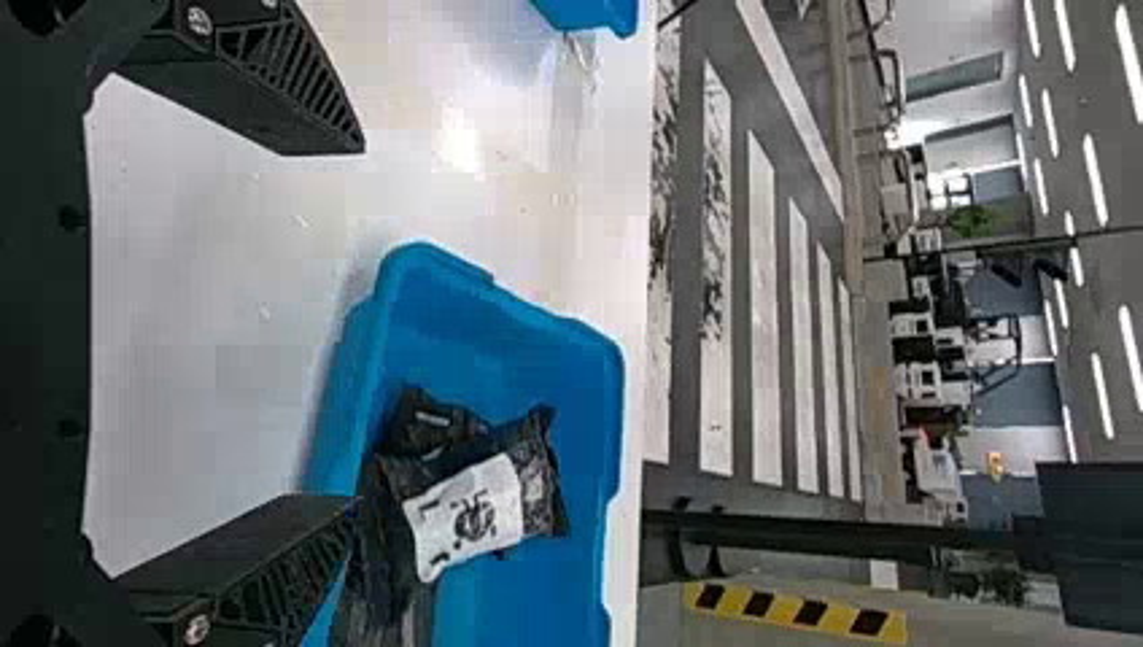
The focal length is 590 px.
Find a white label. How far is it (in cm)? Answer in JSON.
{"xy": [465, 516], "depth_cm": 32.2}
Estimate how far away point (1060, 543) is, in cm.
120.0
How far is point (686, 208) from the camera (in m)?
2.823
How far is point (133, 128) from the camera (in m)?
0.278
